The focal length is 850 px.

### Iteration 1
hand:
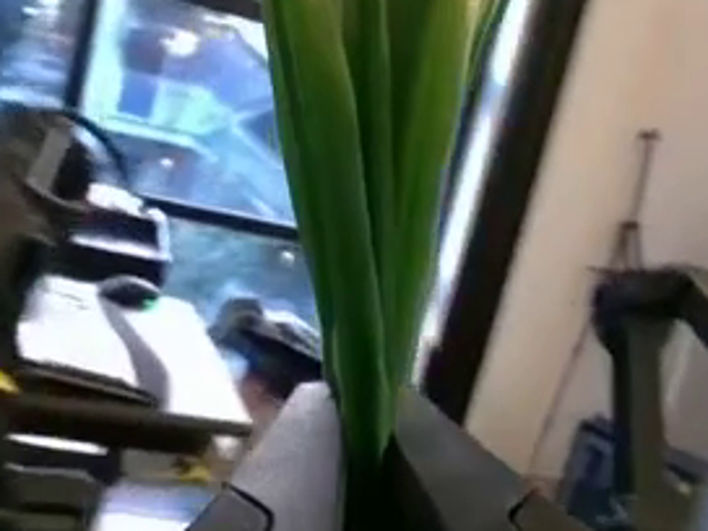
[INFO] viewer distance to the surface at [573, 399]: 11ft
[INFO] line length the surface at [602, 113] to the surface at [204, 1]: 5ft

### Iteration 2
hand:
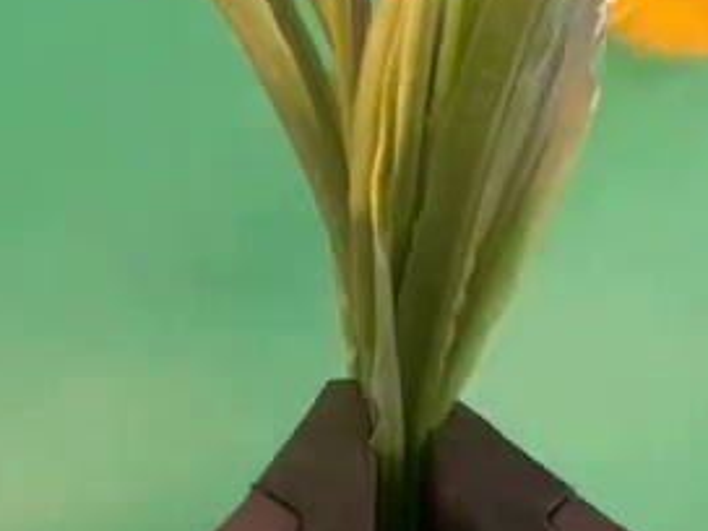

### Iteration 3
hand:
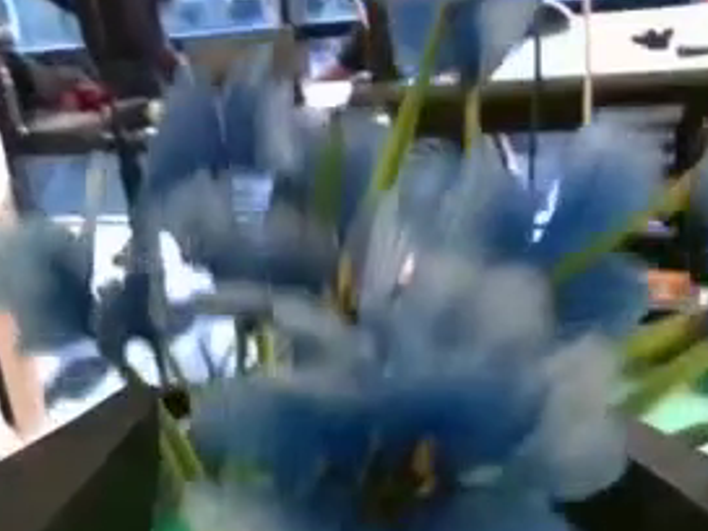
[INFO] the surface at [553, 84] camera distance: 3ft

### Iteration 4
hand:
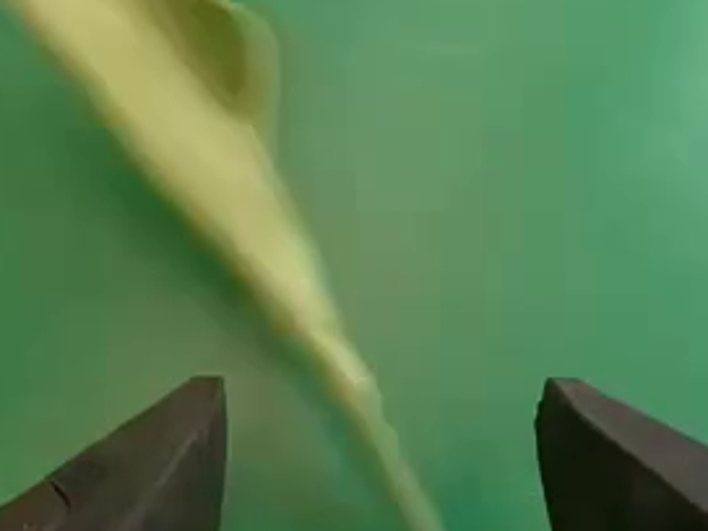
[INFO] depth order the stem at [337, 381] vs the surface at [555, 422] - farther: the stem at [337, 381]

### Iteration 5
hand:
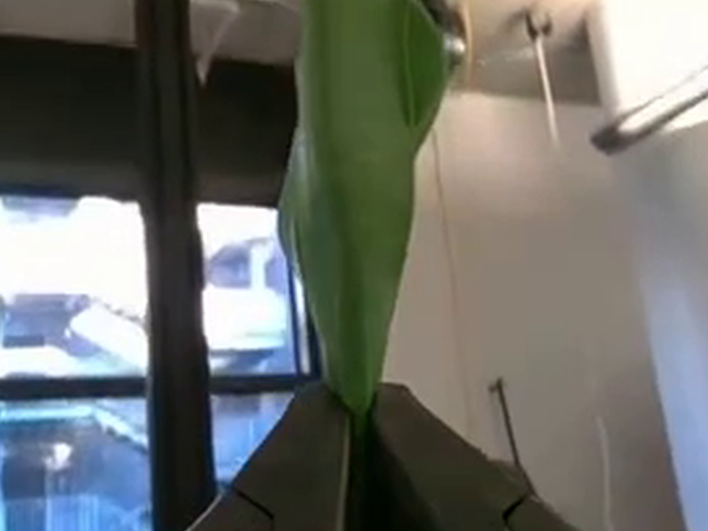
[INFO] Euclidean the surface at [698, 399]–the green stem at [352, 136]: 10ft
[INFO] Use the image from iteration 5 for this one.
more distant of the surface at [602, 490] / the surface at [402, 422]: the surface at [602, 490]
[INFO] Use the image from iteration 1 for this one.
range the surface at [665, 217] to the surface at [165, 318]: 8ft
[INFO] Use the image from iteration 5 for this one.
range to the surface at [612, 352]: 11ft
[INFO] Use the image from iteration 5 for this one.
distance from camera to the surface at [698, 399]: 9ft
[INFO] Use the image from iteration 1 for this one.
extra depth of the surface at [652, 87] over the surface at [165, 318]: 6ft
